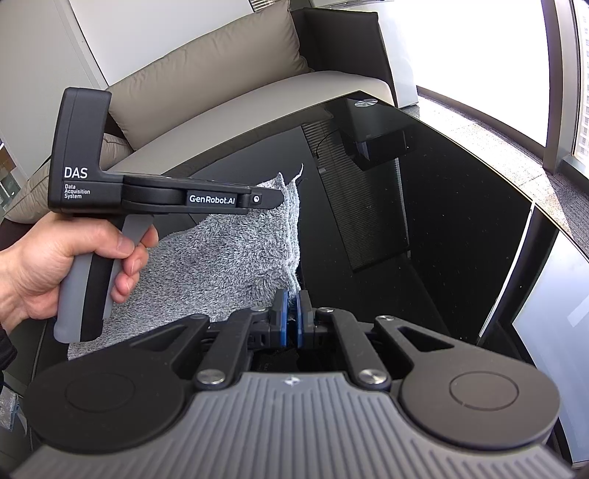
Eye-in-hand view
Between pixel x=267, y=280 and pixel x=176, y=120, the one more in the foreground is pixel x=267, y=280.
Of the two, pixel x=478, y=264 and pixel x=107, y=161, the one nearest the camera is pixel x=478, y=264.
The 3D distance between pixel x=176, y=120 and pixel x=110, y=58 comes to 71.8 cm.
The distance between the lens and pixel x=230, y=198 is 20.2 cm.
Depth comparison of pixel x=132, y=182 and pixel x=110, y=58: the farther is pixel x=110, y=58.
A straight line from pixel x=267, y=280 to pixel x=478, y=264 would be 14.7 cm long.
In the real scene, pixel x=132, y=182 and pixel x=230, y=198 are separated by 7.5 cm, point to point.
